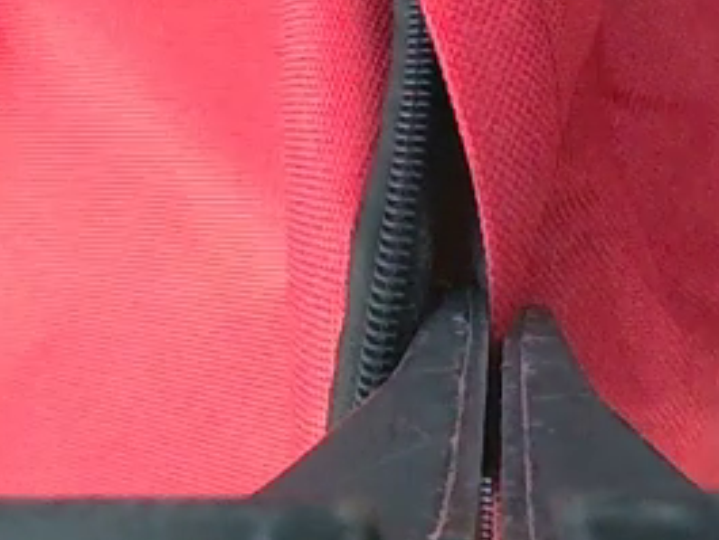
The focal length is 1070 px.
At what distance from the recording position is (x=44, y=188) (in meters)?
0.236

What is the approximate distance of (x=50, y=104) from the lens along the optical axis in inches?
8.89

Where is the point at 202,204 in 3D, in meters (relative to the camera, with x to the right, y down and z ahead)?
(-0.030, -0.013, 0.212)

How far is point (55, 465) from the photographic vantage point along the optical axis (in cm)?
26.2

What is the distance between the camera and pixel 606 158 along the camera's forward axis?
14.9cm

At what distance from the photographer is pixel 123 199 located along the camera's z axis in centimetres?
22.4

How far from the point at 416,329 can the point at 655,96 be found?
61 mm

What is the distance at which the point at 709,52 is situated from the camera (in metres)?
0.166

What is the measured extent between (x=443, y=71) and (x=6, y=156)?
14.4 centimetres

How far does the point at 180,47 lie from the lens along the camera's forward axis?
20.7 centimetres

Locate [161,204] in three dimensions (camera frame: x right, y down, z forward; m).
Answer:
(-0.038, -0.013, 0.218)

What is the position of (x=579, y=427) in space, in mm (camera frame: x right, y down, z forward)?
(20, 14, 95)

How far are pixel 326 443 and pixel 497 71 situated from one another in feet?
0.166

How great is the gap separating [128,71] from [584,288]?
111mm

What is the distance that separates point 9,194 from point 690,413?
15.7 cm

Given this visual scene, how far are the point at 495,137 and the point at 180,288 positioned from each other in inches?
4.51

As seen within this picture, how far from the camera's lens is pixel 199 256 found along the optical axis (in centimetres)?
21.6

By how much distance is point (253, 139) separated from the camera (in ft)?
0.668
